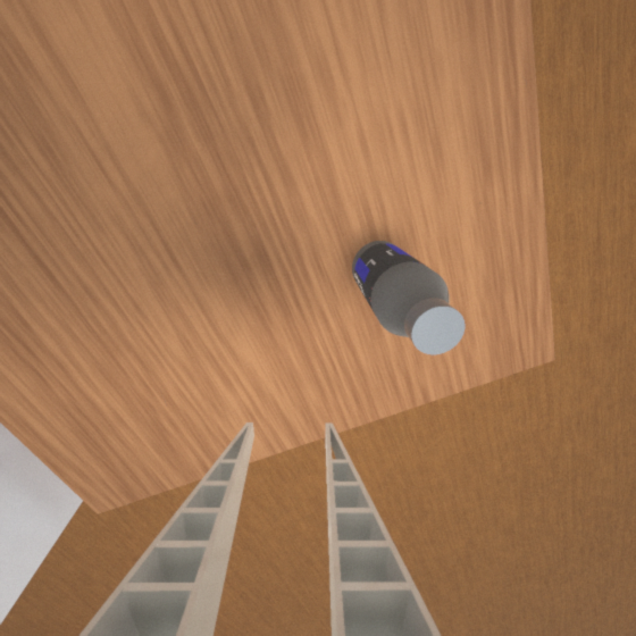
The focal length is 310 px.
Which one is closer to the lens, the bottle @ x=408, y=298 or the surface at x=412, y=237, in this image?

the bottle @ x=408, y=298

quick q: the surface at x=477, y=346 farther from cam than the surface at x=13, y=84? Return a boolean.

true

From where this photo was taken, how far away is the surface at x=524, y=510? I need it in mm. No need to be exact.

1782mm

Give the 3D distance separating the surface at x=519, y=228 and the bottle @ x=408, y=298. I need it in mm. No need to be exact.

188mm

